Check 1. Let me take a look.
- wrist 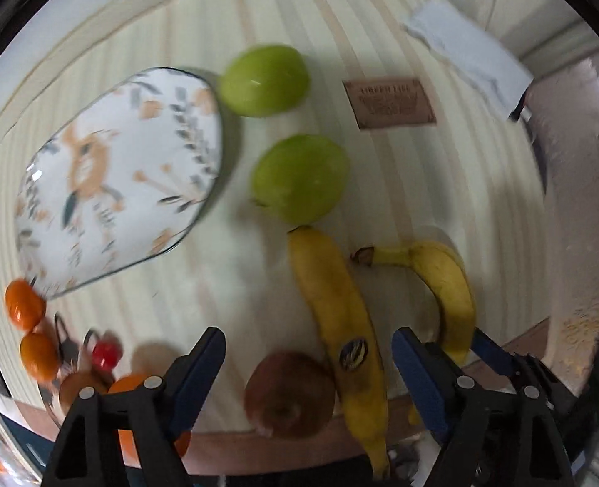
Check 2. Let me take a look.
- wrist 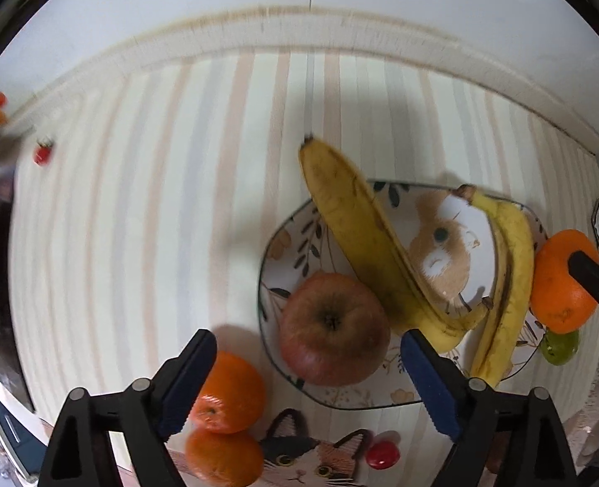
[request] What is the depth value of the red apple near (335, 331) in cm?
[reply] Seen from the camera, the red apple near (335, 331) lies at a depth of 11.0 cm.
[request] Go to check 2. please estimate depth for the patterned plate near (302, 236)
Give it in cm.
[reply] The camera is separated from the patterned plate near (302, 236) by 16.5 cm.
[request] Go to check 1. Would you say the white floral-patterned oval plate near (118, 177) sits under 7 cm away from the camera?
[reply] No.
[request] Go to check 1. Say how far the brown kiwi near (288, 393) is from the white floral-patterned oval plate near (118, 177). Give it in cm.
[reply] The distance separating the brown kiwi near (288, 393) and the white floral-patterned oval plate near (118, 177) is roughly 20.9 cm.
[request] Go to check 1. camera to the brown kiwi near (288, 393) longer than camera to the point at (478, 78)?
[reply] No.
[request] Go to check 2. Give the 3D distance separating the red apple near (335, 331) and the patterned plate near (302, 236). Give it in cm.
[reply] Taking depth into account, the red apple near (335, 331) and the patterned plate near (302, 236) are 7.2 cm apart.
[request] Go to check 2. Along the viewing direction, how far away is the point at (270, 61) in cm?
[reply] The distance from the camera to the point at (270, 61) is 19.6 cm.
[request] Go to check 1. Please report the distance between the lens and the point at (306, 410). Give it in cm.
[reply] The point at (306, 410) sits 14.0 cm from the camera.
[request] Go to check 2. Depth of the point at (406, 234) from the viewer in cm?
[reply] The depth of the point at (406, 234) is 17.6 cm.
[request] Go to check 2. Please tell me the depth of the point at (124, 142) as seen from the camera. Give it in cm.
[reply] The camera is separated from the point at (124, 142) by 19.0 cm.
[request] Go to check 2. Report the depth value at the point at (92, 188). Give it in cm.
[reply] The depth of the point at (92, 188) is 18.7 cm.
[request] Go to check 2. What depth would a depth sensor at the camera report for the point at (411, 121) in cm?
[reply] The range from the camera to the point at (411, 121) is 19.2 cm.
